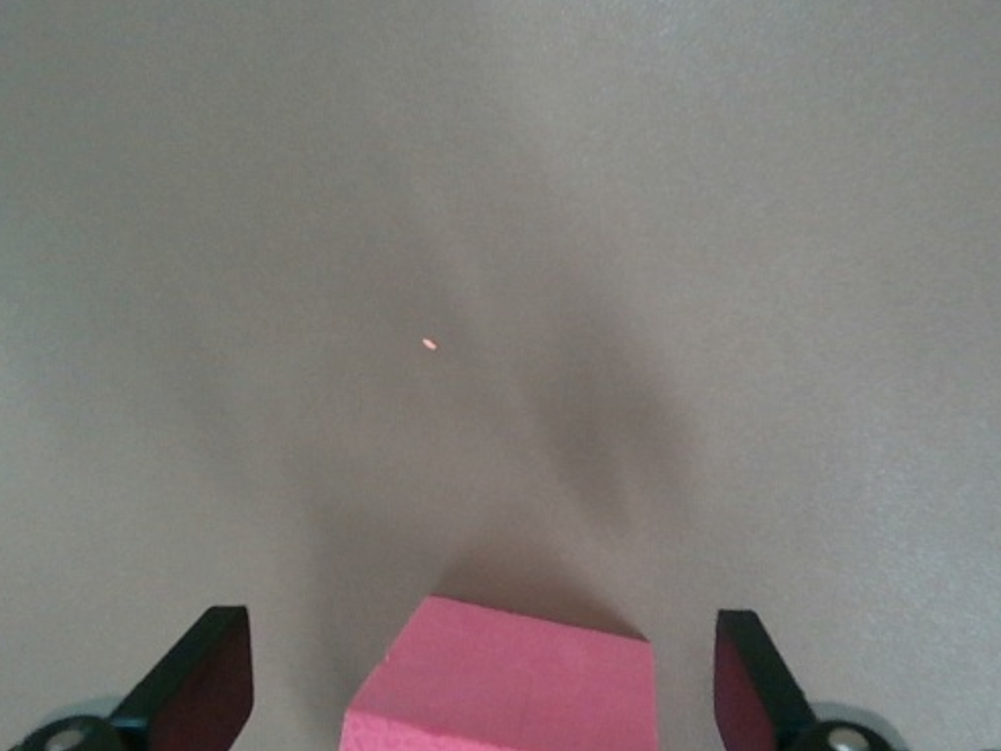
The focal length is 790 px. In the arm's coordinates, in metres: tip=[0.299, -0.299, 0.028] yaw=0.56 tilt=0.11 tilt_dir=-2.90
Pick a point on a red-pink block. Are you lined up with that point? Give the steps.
Red-pink block: pixel (497, 723)
Where the gripper would land: (502, 610)
Gap right in the picture ≈ 0.005 m
Gap up in the picture ≈ -0.007 m
Picture right, in the arm's axes = (cos(yaw), sin(yaw)) = (cos(0.56), sin(0.56)) = (0.847, 0.531)
Picture up, in the arm's axes = (-sin(yaw), cos(yaw)) = (-0.531, 0.847)
Move = gap right × picture right + gap up × picture up = 0.005 × (0.847, 0.531) + (-0.007) × (-0.531, 0.847) = (0.008, -0.003) m
New position = tip + move = (0.299, -0.299) + (0.008, -0.003) = (0.307, -0.302) m
Distance to move = √(0.008² + (-0.003)²) = 0.009 m
Lined up (within 0.02 m)? 0.009 < 0.02, so yes
